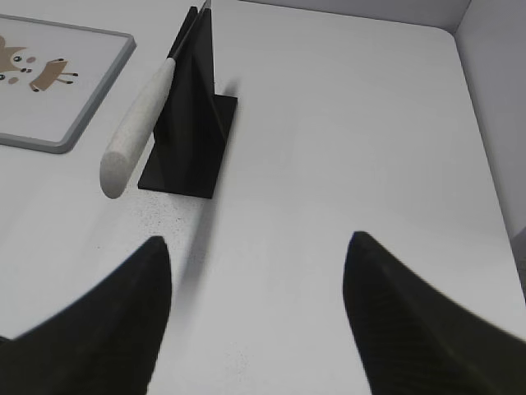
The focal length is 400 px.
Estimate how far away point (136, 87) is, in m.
0.518
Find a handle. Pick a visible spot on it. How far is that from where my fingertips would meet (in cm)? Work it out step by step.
Where the fingertips would meet: at (260, 266), depth: about 12.1 cm
Handle: at (137, 127), depth: about 27.3 cm
Ahead = object depth - fingertip depth = 27.3 - 12.1 = 15.2 cm
Right of the fingertips: about -8.4 cm
Down from the fingertips: about -6.3 cm
Total distance = sqrt(ahead^2 + right^2 + down^2) = sqrt(15.2^2 + (-8.4)^2 + (-6.3)^2) = 18.5 cm
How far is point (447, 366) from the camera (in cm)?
6.1
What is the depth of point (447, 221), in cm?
42.5
